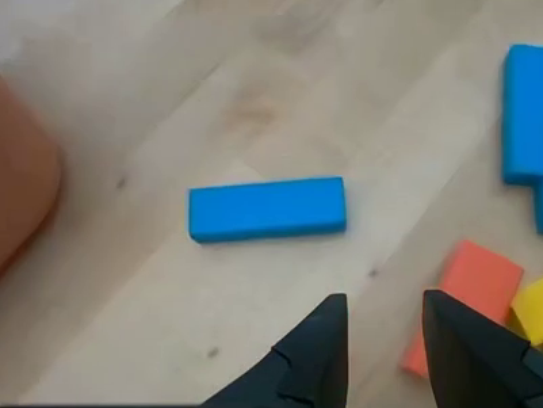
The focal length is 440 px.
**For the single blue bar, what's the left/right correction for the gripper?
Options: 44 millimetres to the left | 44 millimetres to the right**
44 millimetres to the left

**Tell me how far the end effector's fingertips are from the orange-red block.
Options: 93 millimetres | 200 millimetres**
93 millimetres

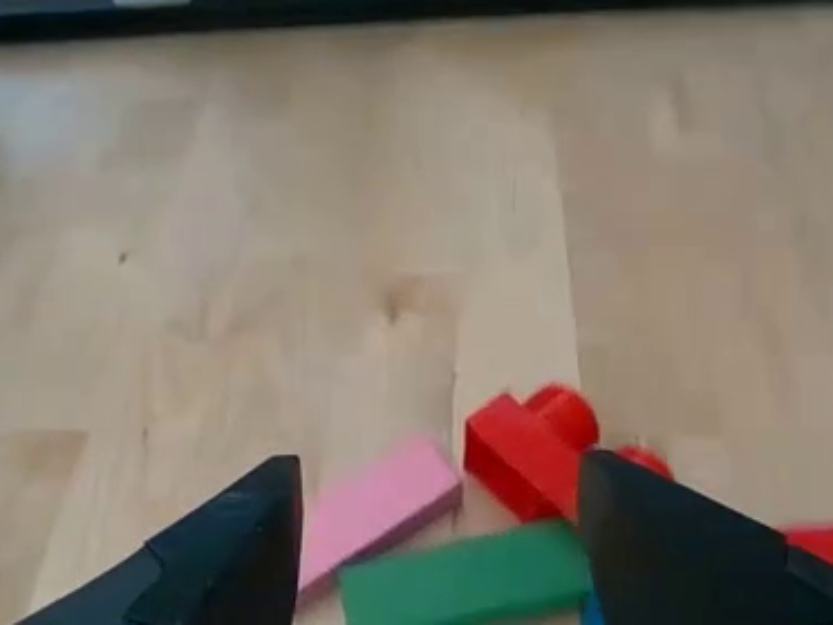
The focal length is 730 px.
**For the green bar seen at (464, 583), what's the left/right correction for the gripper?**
18 millimetres to the right.

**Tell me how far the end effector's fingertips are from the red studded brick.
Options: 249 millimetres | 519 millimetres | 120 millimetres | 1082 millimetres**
120 millimetres

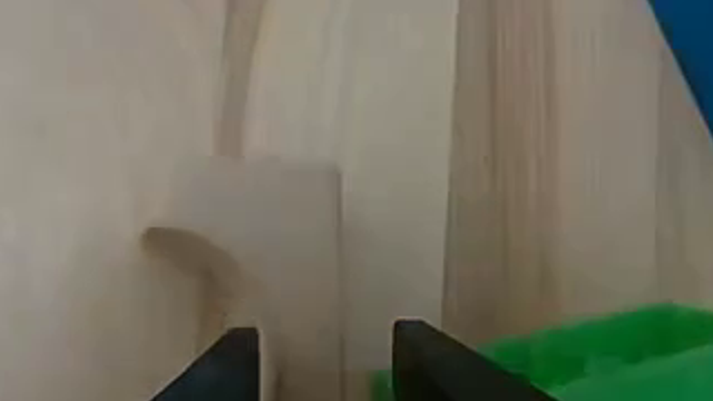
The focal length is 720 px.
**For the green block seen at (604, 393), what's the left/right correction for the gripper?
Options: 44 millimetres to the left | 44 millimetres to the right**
44 millimetres to the right

